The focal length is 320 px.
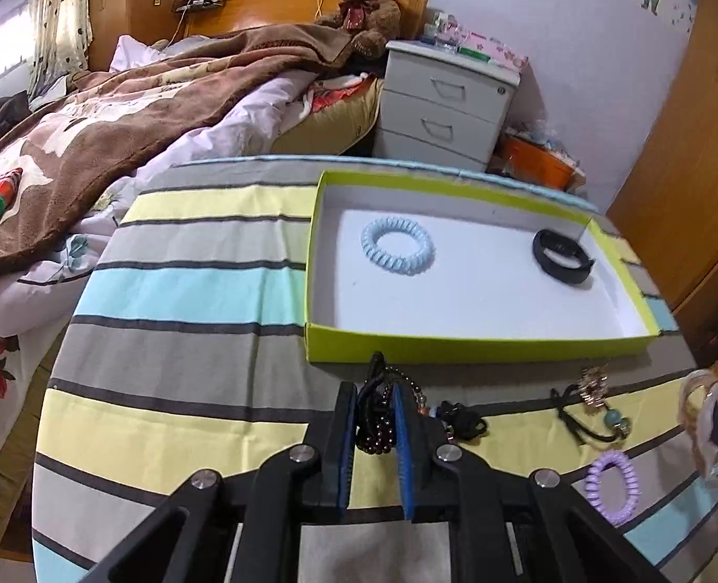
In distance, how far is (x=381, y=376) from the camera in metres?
0.123

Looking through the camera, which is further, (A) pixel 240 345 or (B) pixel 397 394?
(A) pixel 240 345

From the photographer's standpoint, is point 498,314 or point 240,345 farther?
point 498,314

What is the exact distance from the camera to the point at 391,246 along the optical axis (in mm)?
235

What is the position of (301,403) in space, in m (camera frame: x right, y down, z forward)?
(-0.030, 0.057, 0.155)

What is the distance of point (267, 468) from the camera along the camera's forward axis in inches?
2.63

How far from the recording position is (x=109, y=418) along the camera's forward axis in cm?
12.9

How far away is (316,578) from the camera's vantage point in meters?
0.099

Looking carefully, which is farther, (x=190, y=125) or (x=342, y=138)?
(x=342, y=138)

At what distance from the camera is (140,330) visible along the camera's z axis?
168mm

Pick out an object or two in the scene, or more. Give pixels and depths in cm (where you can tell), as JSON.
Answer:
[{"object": "teal bead", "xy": [613, 418], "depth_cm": 15.3}, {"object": "lilac spiral hair tie", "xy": [615, 486]}, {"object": "pale blue spiral hair tie", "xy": [398, 246]}, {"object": "matte black wristband", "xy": [563, 256]}, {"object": "dark beaded bracelet", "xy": [378, 419]}, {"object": "box", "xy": [483, 348], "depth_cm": 16.2}]

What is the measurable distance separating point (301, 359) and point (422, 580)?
0.133 meters

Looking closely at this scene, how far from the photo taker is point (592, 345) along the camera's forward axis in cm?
16.8

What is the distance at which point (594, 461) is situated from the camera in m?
0.142

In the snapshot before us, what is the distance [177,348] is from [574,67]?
148.4cm

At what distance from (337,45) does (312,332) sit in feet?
3.593

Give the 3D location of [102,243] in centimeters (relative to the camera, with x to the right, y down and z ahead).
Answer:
(-34.1, -6.9, 32.3)

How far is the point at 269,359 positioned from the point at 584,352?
20.3 cm
